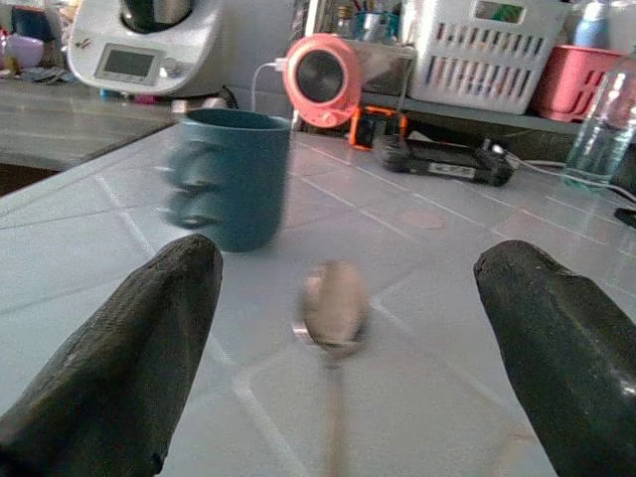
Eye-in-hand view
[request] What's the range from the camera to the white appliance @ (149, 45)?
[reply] Its depth is about 31.5 inches.
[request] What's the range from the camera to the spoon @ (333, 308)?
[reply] Its depth is about 8.8 inches.
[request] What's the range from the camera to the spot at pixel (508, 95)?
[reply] Its depth is about 27.8 inches.
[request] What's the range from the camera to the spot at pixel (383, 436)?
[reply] Its depth is about 6.5 inches.
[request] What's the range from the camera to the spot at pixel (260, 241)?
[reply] Its depth is about 11.4 inches.
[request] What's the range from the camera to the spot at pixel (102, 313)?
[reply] Its depth is about 2.6 inches.
